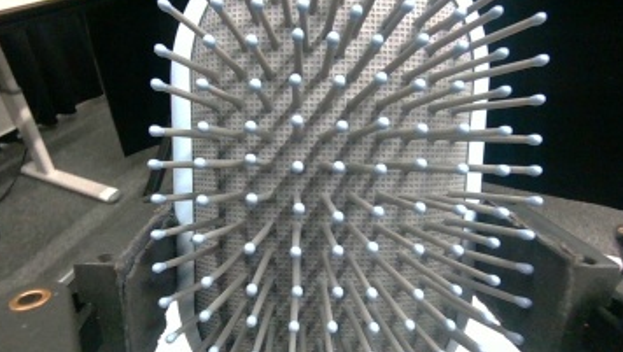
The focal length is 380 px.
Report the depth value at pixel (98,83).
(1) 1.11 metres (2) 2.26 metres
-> 2
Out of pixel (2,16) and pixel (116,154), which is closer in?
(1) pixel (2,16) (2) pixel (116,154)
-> 1
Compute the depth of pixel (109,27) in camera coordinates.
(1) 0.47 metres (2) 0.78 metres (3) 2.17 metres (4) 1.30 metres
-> 4
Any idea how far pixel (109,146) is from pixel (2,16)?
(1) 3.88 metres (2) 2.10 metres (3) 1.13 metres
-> 3
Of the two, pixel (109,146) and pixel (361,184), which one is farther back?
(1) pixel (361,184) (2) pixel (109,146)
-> 2
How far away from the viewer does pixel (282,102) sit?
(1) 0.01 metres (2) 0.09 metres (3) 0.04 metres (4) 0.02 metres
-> 2
